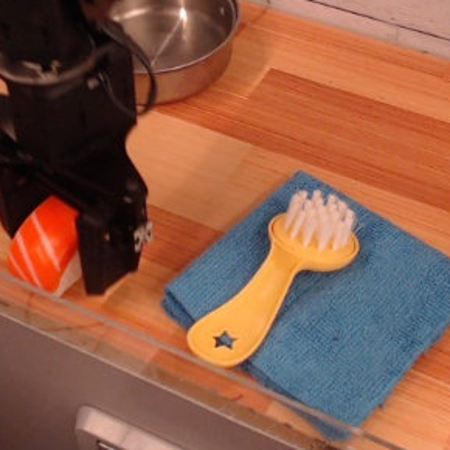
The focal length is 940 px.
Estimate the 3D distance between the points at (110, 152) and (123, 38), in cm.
4.8
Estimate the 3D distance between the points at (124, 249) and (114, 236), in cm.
2.8
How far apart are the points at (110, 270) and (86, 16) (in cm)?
12.3
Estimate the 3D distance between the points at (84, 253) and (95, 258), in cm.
0.8
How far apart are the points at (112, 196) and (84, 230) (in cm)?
2.4
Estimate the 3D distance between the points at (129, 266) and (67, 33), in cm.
12.0
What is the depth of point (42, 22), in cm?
34.8
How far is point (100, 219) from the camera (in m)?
0.385
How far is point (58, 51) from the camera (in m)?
0.355
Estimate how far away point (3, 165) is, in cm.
41.9
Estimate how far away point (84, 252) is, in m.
0.400
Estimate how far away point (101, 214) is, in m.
0.386
